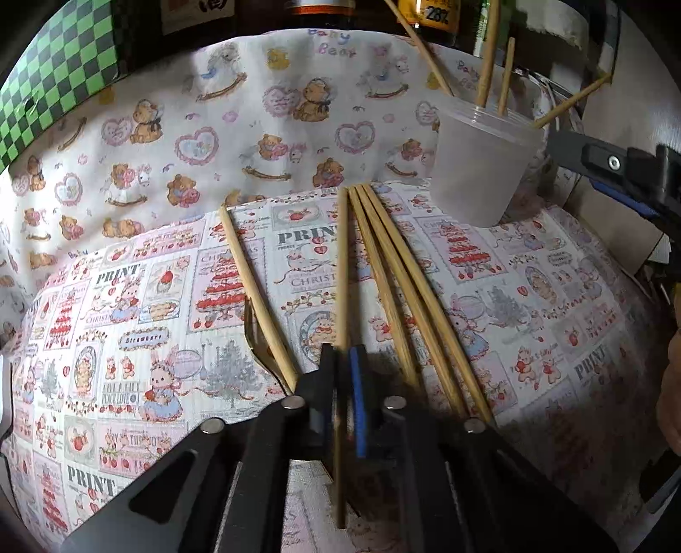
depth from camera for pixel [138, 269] Approximately 17 cm.
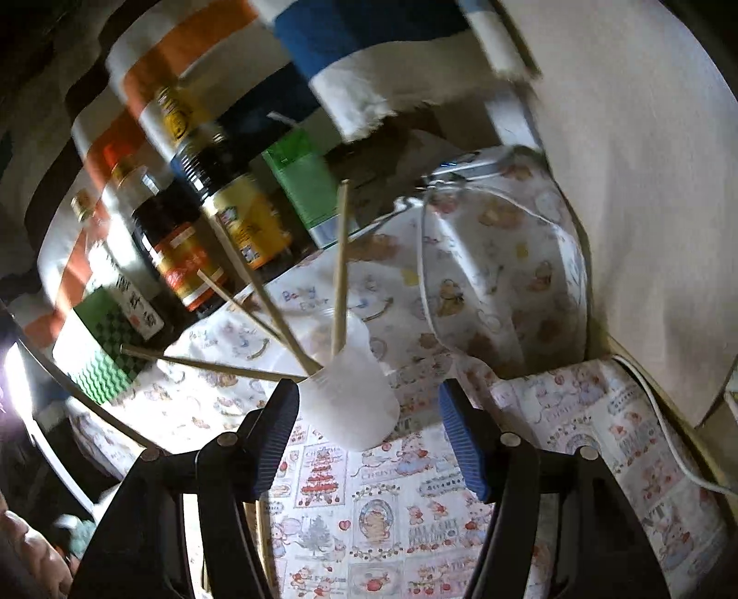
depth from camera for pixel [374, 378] Approximately 22 cm.
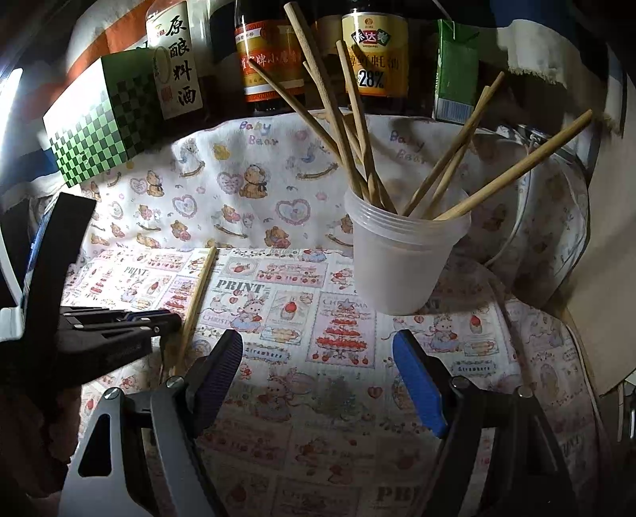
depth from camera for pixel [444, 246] Approximately 14 cm.
